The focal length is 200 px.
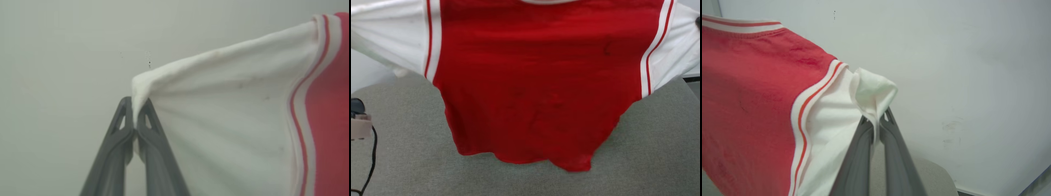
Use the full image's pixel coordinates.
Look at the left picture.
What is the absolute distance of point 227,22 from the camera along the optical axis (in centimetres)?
54.6

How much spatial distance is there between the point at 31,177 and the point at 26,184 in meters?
0.027

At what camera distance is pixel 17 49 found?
1.708 ft

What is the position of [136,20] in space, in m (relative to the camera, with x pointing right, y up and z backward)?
(-0.097, 0.199, -0.505)

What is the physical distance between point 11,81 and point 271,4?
75.0cm

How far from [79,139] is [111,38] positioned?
12.37 inches

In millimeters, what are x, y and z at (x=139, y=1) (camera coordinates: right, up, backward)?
(-88, 247, -500)

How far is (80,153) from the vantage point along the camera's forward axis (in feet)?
1.915

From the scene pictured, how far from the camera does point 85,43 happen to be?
1.760ft

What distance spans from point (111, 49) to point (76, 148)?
314 mm

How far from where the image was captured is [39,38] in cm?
53.5

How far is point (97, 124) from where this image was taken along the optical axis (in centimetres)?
59.7

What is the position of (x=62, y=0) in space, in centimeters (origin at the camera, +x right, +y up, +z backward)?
(-31.3, 27.5, -51.6)

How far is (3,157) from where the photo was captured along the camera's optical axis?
0.518 meters

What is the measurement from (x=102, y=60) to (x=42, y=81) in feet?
0.635

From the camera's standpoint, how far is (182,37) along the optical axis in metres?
0.527

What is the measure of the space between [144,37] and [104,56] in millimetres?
127

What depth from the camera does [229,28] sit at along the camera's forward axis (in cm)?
54.2
